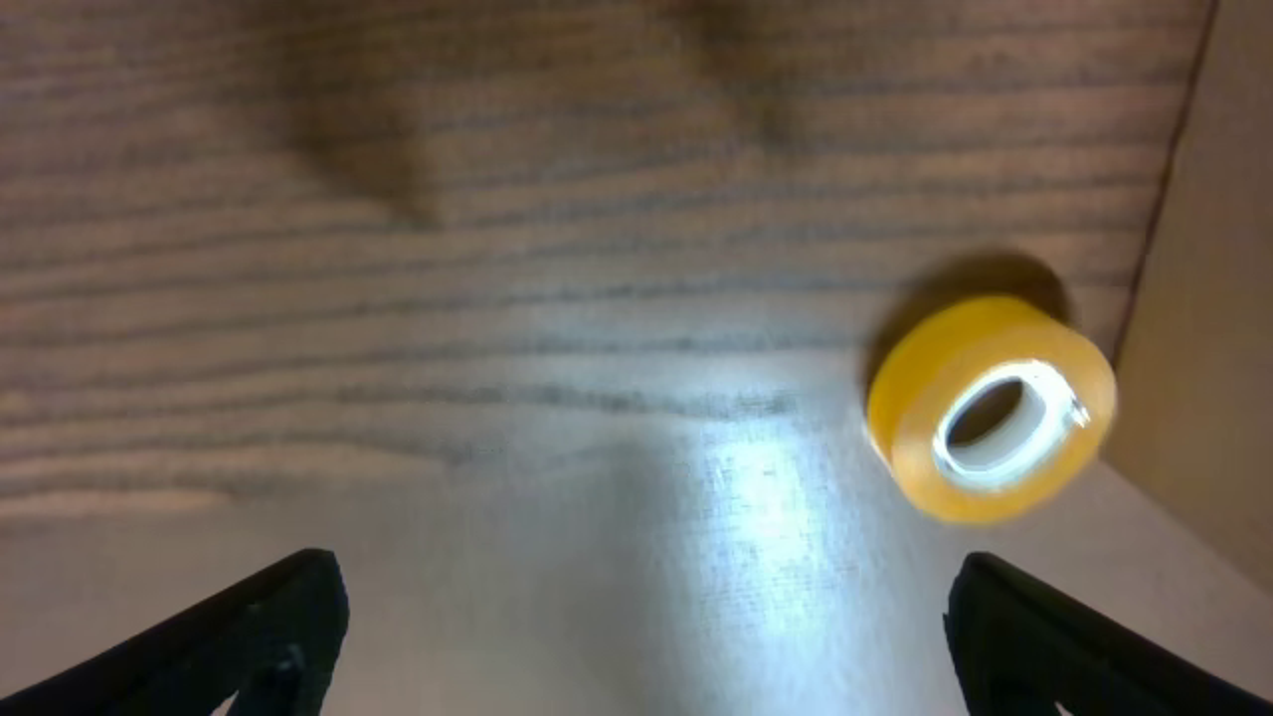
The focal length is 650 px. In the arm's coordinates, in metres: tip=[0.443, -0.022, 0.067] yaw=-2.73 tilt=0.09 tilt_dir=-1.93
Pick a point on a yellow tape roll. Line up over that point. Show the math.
Yellow tape roll: at (991, 341)
Going straight down, the gripper lands at: (619, 377)
Offset right in the picture ~ 0.085 m
Offset up in the picture ~ 0.015 m
Picture right, in the arm's axes = (cos(yaw), sin(yaw)) = (cos(-2.73), sin(-2.73)) = (-0.916, -0.400)
Picture up, in the arm's axes = (-sin(yaw), cos(yaw)) = (0.400, -0.916)
Move = offset right * picture right + offset up * picture up = 0.085 * (-0.916, -0.400) + 0.015 * (0.400, -0.916) = (-0.072, -0.048) m
New position = tip + move = (0.443, -0.022) + (-0.072, -0.048) = (0.371, -0.070) m
Length of the move = sqrt((-0.072)**2 + (-0.048)**2) = 0.087 m
Lined up before moving (within 0.02 m)? 0.087 >= 0.02, so no
